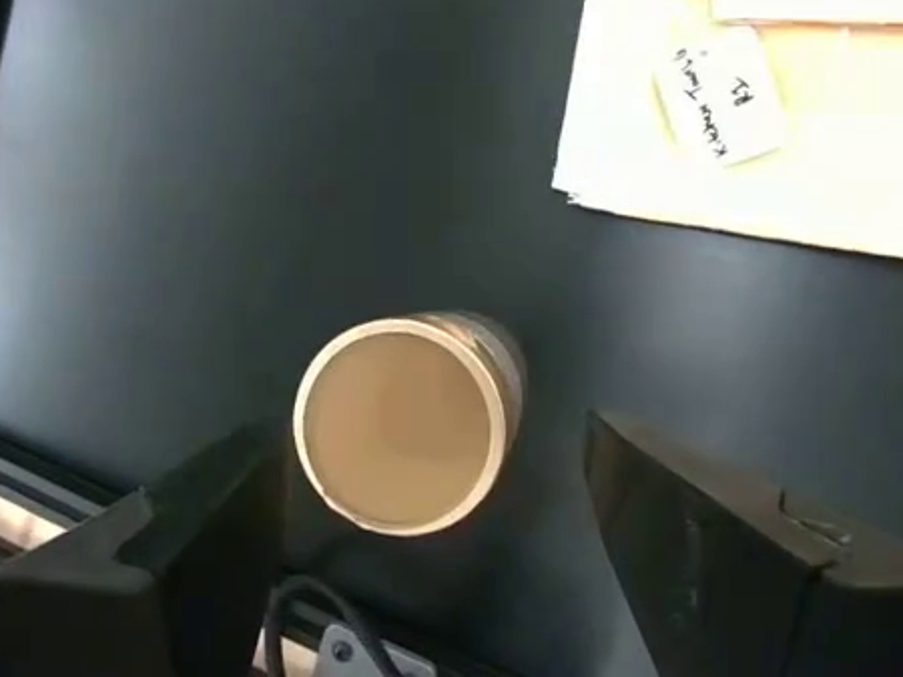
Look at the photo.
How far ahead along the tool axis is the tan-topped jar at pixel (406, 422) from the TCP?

about 0.060 m

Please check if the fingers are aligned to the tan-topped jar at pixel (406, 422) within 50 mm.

yes

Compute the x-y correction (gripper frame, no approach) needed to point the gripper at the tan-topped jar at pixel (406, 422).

left: 0.004 m, down: 0.031 m

